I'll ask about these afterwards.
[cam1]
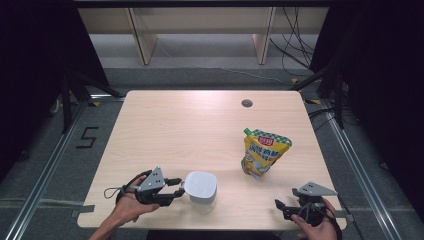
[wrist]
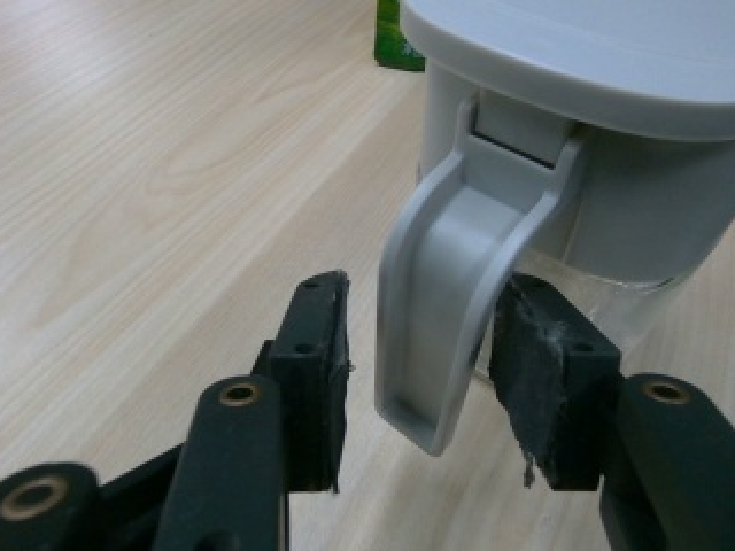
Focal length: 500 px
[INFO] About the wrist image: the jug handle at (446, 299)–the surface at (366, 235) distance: 12.5cm
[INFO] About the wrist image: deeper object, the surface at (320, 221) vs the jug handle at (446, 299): The surface at (320, 221)
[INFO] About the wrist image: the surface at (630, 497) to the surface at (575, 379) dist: 1.7cm
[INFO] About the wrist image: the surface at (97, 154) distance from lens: 24.8cm
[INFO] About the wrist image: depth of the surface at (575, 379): 7.2cm
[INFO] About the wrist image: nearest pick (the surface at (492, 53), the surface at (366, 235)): The surface at (492, 53)
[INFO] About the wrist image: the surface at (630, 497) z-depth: 6.8cm
